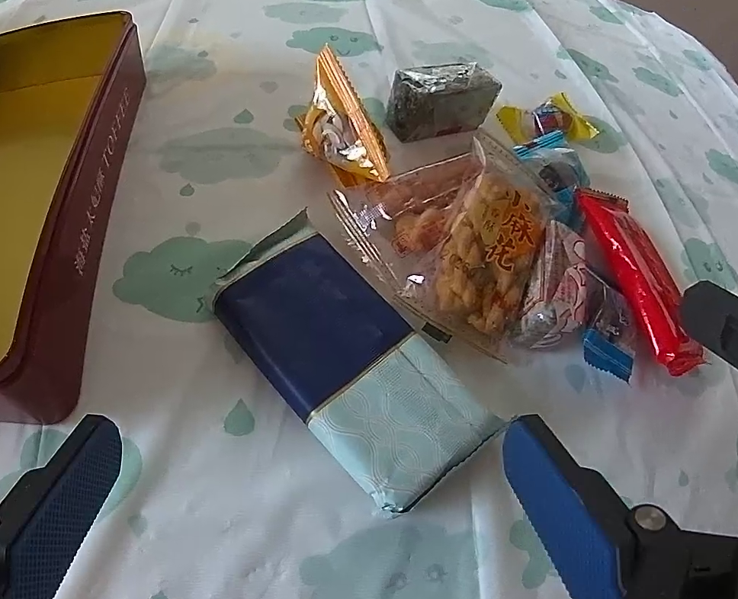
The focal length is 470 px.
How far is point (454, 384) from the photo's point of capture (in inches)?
6.76

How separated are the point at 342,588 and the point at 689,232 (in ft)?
0.986

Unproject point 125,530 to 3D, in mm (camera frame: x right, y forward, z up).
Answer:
(-85, 138, -85)

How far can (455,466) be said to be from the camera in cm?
15.7

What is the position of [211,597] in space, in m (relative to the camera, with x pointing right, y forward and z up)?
(-0.051, 0.133, -0.105)

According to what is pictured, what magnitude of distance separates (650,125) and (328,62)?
29.7cm

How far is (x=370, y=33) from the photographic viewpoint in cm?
32.1

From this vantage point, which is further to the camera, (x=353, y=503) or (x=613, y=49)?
(x=613, y=49)

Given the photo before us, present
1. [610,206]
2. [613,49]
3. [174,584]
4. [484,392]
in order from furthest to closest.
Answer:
[613,49] → [610,206] → [484,392] → [174,584]

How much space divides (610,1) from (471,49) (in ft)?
1.248

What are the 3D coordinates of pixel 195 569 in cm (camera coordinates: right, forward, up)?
(-5.8, 13.7, -9.6)

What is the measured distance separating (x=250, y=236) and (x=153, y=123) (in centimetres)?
10.5

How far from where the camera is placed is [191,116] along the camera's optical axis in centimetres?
24.5

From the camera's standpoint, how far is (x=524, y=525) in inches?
6.45

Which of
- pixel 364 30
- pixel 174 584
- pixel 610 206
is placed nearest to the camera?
pixel 174 584

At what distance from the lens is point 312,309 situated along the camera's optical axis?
177 millimetres

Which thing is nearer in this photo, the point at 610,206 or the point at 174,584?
the point at 174,584

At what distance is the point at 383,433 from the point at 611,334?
0.113 m

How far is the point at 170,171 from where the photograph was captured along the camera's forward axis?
0.727 ft

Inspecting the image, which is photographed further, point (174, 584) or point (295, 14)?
point (295, 14)

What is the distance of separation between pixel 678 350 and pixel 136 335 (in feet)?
0.784

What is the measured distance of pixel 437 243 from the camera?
0.641ft

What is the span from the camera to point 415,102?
23.5 centimetres
